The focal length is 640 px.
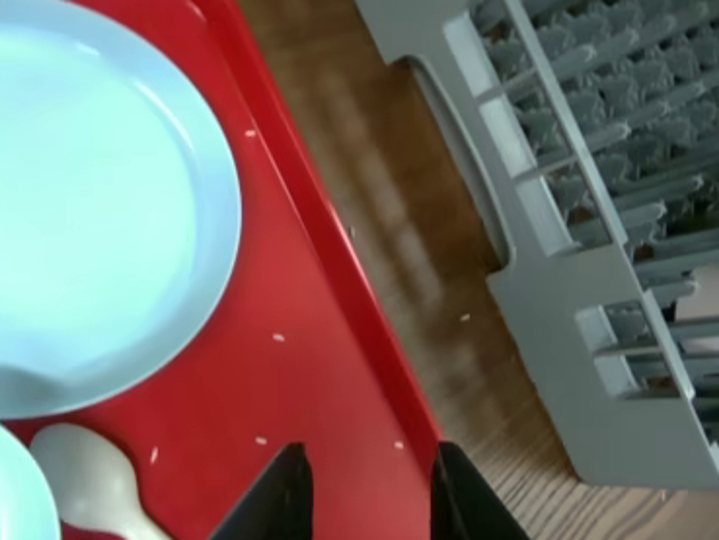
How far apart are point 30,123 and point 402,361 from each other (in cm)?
22.0

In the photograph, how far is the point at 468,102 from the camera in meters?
0.37

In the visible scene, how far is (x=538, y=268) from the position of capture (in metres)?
0.38

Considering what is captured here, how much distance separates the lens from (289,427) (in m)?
0.33

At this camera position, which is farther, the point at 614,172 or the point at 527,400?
the point at 614,172

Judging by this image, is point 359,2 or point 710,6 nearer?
point 359,2

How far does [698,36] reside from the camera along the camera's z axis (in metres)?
0.58

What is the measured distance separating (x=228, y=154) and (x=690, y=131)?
0.42m

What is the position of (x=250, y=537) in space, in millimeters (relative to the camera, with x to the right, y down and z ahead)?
(-11, 28, 66)

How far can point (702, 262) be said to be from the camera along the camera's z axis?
0.42 metres

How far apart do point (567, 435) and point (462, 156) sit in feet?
0.65

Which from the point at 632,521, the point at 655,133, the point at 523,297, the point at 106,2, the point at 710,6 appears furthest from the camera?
the point at 710,6

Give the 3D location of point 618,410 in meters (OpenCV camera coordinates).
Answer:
(0.157, 0.084, 0.378)

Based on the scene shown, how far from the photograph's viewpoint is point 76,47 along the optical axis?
0.30 m

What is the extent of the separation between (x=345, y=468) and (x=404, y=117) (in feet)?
0.72

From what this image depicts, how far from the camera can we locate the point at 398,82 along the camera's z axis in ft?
1.35

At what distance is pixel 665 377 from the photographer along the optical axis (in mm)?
358

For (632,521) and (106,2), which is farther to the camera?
(632,521)

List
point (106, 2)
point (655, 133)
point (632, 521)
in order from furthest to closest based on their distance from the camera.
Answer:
point (655, 133)
point (632, 521)
point (106, 2)

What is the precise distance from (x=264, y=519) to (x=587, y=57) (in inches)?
18.35

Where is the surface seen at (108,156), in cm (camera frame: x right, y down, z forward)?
(-12.0, -5.4, 30.4)

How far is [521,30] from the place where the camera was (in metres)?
0.33

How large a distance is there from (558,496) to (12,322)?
1.116ft
